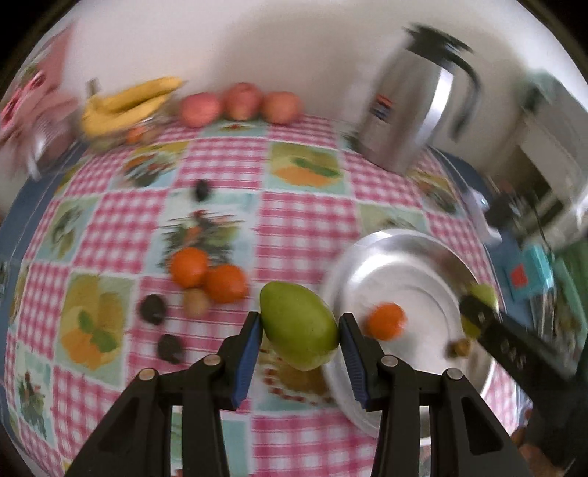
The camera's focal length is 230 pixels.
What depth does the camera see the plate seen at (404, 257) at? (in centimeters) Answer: 25.0 centimeters.
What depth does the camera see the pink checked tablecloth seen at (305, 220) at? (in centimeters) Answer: 26.1 centimeters.
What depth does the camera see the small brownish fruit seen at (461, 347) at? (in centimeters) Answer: 19.3 centimeters.
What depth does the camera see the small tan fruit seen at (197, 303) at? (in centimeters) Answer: 17.5 centimeters.
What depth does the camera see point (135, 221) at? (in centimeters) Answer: 22.4 centimeters.
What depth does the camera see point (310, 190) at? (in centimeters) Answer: 28.6 centimeters.
